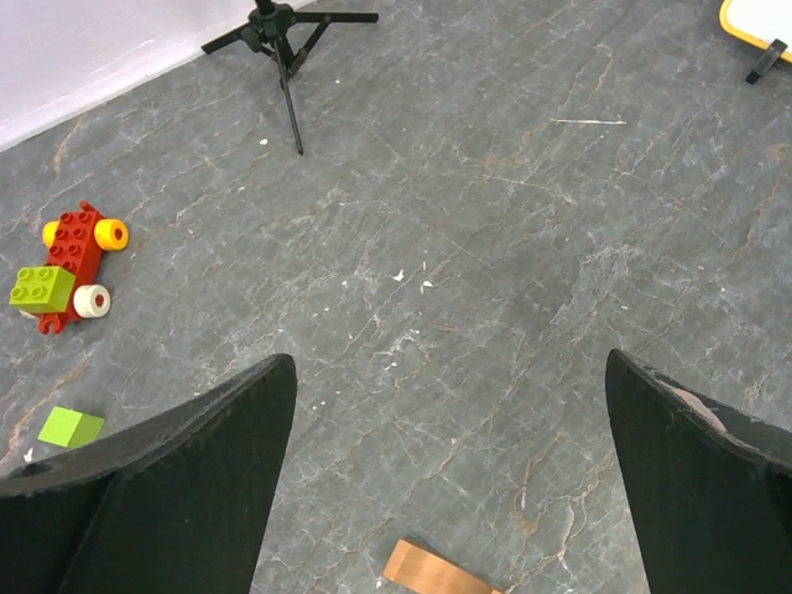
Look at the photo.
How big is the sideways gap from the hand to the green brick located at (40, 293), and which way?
12.3 in to the left

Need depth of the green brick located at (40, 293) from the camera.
about 15.9 in

